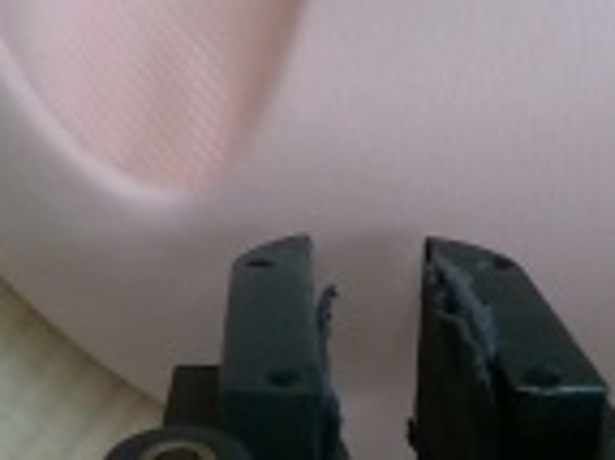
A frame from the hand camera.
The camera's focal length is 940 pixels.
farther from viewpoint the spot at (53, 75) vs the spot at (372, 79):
The spot at (53, 75).
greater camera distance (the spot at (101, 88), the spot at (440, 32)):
The spot at (101, 88).
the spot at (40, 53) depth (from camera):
12.2 cm.
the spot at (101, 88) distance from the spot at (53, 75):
0.7 cm.
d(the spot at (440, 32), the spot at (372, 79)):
0.9 cm.
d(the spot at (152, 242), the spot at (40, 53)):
3.5 cm.
